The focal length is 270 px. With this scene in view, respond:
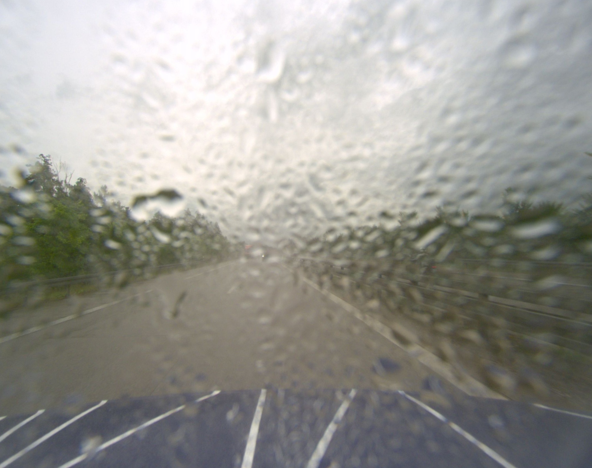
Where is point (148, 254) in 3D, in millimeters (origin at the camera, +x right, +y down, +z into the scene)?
(-13774, 1927, 23186)

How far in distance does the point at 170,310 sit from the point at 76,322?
7.68 feet

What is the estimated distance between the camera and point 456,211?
29.7 metres

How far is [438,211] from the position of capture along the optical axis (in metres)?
30.9

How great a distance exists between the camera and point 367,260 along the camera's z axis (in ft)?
136

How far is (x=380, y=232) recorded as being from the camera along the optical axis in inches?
1779

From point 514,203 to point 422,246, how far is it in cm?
1182

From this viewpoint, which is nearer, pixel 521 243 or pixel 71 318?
pixel 71 318

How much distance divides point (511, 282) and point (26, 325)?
14.0 m

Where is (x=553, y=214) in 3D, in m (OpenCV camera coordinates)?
(16.99, -1.15, 20.42)

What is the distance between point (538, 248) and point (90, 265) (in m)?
30.0

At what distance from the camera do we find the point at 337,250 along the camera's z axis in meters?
70.1

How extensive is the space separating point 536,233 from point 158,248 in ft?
104

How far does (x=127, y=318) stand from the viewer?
6.50m

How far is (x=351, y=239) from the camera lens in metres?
59.9

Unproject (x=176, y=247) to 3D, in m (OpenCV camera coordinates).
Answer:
(-13.56, 1.55, 28.51)

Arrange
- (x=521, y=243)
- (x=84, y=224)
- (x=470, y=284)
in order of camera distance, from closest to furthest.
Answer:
(x=470, y=284) < (x=84, y=224) < (x=521, y=243)

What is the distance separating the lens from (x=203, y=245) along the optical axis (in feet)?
170

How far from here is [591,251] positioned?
1827cm

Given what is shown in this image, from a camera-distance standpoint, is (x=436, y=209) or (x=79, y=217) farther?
(x=436, y=209)

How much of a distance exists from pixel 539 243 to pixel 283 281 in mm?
18120

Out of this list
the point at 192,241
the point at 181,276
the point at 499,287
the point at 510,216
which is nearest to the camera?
the point at 499,287

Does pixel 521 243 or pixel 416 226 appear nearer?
pixel 521 243
